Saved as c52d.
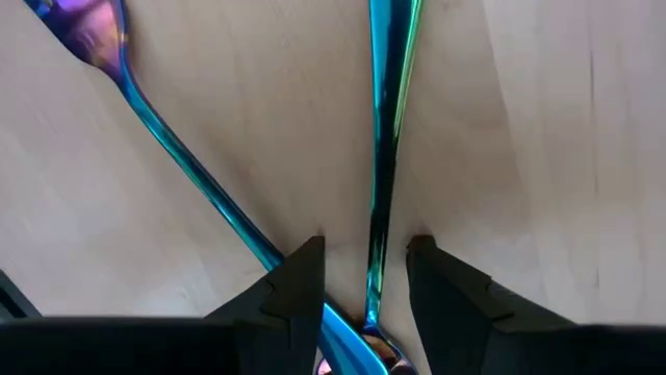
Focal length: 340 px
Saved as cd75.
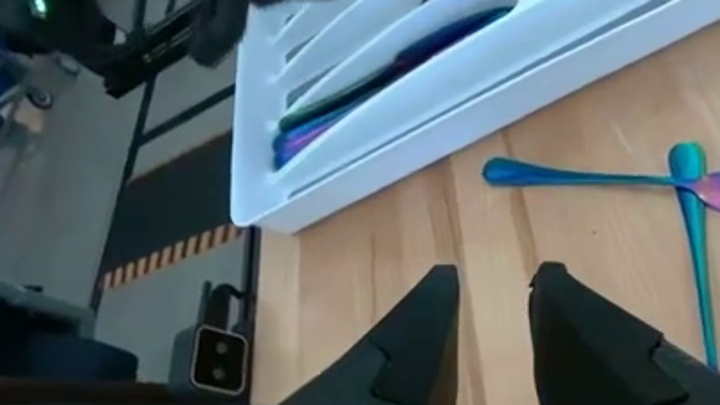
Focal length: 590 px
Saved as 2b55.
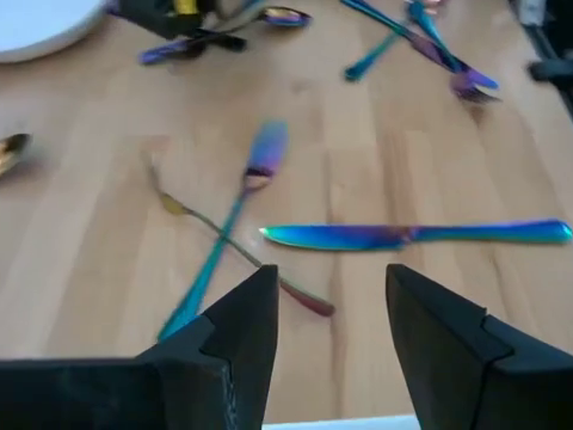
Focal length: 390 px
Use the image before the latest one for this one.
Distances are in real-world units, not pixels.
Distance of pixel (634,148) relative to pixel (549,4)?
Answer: Approximately 111 millimeters
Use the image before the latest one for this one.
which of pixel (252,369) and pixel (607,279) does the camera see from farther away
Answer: Pixel (252,369)
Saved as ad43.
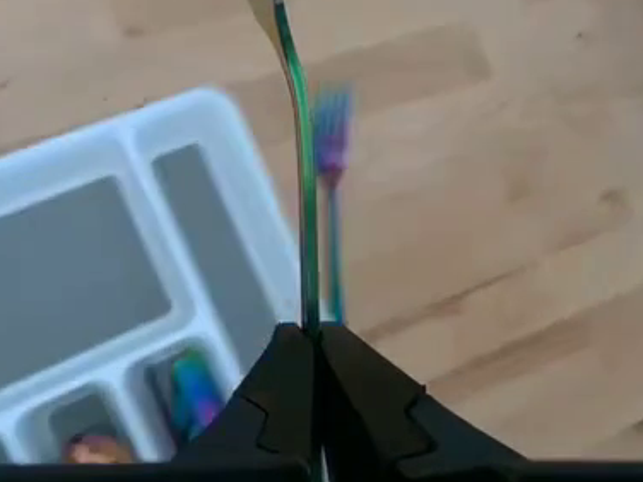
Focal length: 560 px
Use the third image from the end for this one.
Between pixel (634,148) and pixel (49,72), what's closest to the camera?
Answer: Pixel (634,148)
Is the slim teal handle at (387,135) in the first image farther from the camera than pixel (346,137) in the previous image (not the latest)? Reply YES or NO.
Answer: NO
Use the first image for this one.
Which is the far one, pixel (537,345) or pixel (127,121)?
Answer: Pixel (127,121)
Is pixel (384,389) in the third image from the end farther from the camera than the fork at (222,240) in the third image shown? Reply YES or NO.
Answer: NO
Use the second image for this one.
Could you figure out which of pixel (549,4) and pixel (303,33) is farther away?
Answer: Pixel (303,33)
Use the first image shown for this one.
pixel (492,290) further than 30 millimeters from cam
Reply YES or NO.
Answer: YES
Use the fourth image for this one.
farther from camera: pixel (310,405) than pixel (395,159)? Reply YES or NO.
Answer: NO
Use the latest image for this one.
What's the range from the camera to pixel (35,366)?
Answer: Approximately 304 millimeters
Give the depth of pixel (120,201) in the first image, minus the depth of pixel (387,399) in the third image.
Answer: -120 millimeters
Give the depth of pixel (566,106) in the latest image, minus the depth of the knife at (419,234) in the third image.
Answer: 168 millimeters
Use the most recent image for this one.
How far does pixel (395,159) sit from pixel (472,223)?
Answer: Approximately 73 millimeters
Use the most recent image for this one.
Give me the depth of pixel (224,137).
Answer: Approximately 329 millimeters
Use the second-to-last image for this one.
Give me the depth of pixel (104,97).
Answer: Approximately 392 millimeters
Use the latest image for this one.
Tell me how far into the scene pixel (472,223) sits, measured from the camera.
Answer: Approximately 415 millimeters
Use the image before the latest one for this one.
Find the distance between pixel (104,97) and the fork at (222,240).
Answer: Approximately 216 millimeters
